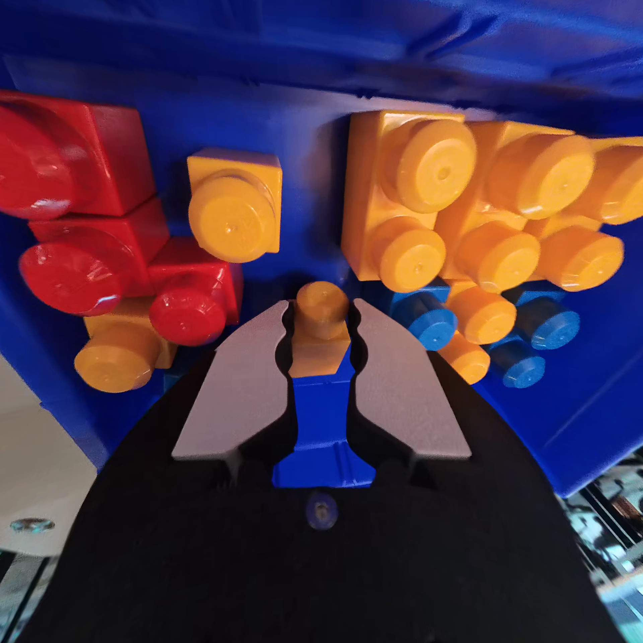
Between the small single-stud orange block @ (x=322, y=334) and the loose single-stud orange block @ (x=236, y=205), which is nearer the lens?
The loose single-stud orange block.

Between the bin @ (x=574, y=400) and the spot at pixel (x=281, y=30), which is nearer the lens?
The spot at pixel (x=281, y=30).

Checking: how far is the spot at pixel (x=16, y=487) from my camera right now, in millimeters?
237mm.

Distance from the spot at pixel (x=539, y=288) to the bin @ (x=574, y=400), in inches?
2.9in.

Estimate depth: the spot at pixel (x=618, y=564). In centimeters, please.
220.3cm.

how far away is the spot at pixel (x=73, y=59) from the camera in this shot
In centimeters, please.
9.3cm.

